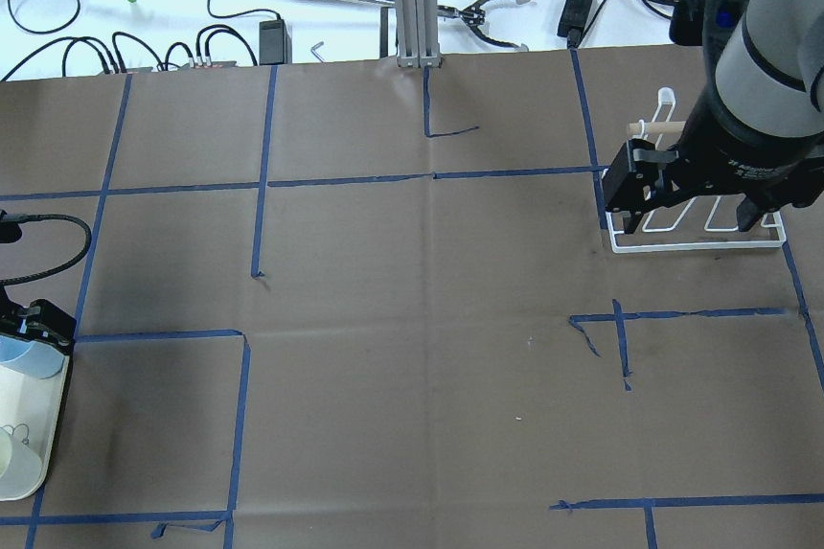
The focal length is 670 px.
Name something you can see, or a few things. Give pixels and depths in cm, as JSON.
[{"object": "aluminium frame post", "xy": [417, 42], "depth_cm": 102.7}, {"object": "black power adapter", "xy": [274, 41], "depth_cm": 120.8}]
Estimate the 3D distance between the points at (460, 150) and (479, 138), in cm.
3.6
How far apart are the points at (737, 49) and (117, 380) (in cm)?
79.4
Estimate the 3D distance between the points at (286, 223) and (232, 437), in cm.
31.6
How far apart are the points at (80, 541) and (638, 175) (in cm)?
73.7
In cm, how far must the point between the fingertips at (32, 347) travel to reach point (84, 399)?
10.5
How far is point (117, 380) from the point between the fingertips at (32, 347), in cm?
11.4
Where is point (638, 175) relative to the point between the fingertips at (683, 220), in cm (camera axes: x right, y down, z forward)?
-6.8, -1.5, -9.3
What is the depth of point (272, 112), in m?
1.05
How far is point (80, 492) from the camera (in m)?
0.82
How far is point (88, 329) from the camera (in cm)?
90.8
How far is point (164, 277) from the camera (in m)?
0.94
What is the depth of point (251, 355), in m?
0.88
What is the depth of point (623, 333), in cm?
86.4
